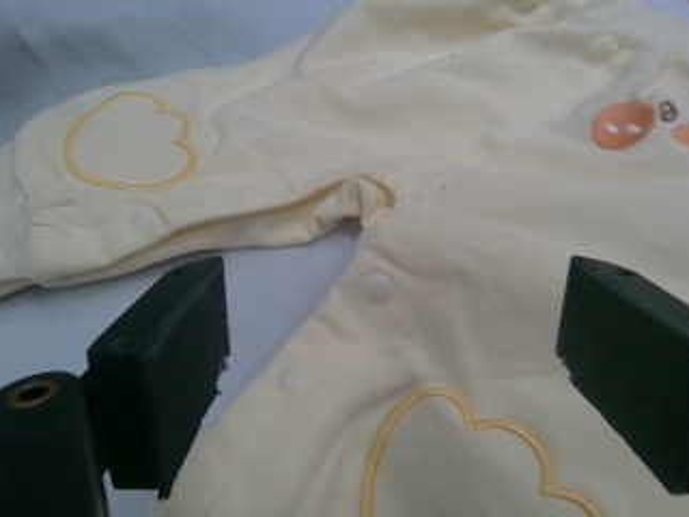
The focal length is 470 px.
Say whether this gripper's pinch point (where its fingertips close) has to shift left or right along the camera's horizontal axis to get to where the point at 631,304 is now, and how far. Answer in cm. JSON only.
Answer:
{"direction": "right", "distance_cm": 3.7}

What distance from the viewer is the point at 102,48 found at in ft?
1.064

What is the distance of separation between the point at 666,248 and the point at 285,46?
0.775ft

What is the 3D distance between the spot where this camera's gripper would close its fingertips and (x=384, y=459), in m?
0.055

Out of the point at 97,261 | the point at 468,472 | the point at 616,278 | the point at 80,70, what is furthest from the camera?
the point at 80,70

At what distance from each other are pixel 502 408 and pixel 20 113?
306 mm

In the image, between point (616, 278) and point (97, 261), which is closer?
point (616, 278)

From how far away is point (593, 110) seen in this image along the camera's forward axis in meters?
0.225

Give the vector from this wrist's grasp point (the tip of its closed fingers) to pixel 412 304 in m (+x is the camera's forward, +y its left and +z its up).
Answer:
(0.044, -0.013, -0.009)

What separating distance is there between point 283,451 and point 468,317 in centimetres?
7.2

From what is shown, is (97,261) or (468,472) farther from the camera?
(97,261)

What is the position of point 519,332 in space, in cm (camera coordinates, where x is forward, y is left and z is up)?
(15.4, -5.8, -2.5)

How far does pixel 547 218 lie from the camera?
0.575ft

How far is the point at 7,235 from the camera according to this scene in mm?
190

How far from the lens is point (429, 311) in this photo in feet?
0.512

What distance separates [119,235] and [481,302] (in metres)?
0.139

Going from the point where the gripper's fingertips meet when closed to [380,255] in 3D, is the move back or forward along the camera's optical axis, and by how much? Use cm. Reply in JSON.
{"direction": "forward", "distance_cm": 4.9}

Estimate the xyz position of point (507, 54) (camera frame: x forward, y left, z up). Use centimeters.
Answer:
(26.1, -9.2, 11.5)

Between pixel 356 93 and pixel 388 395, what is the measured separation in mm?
163

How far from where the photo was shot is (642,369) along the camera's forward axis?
0.074 m

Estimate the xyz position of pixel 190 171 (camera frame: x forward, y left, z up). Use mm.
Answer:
(213, 70, 40)

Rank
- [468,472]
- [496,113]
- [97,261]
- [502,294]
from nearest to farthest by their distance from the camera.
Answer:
1. [468,472]
2. [502,294]
3. [97,261]
4. [496,113]

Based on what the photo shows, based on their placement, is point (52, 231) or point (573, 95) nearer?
point (52, 231)

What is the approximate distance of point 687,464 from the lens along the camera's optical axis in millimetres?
67

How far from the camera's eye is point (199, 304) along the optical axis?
0.271 feet

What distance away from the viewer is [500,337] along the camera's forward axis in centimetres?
15.4
